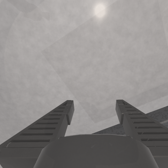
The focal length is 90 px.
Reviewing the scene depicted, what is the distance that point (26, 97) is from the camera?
1.007 m

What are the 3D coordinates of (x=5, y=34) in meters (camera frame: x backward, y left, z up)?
(-0.775, 0.573, 0.364)

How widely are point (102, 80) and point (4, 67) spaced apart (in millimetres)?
857

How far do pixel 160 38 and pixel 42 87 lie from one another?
1.057 meters

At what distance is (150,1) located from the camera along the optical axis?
22.38 inches

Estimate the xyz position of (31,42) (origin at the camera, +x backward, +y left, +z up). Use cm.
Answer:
(-77.4, 39.7, 31.8)

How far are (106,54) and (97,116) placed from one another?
65.8 cm

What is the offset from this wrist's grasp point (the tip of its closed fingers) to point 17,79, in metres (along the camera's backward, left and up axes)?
(-0.821, 0.611, 0.063)

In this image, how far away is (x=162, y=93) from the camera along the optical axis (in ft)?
2.706

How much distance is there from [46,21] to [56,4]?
0.135m

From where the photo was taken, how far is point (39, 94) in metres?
0.980

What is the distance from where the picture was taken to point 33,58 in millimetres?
827

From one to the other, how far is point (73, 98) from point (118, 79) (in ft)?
1.528

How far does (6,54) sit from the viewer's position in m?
0.842

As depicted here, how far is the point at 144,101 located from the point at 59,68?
862mm

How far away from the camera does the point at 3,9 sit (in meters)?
0.706

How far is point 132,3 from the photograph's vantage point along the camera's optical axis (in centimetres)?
58.6

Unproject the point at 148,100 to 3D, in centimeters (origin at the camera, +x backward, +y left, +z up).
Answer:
(-87.1, -64.6, -16.7)

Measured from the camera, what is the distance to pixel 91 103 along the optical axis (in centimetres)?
95.5
